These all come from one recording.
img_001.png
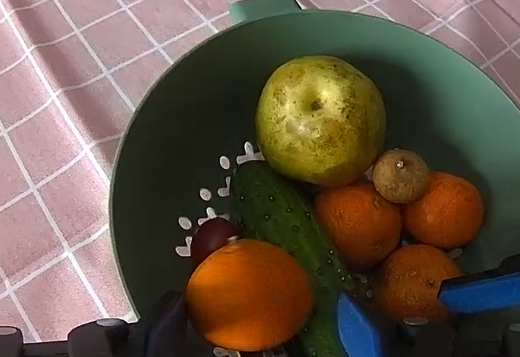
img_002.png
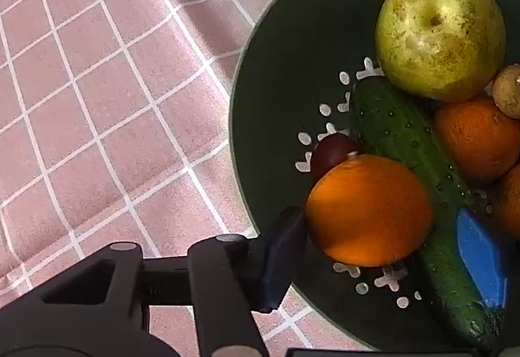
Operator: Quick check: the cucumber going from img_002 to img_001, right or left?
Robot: left
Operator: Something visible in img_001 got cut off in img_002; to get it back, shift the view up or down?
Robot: up
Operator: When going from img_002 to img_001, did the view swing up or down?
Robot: up
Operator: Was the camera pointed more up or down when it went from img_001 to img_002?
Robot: down
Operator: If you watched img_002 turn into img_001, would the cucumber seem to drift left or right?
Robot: left
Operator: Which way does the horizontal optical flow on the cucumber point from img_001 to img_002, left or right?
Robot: right
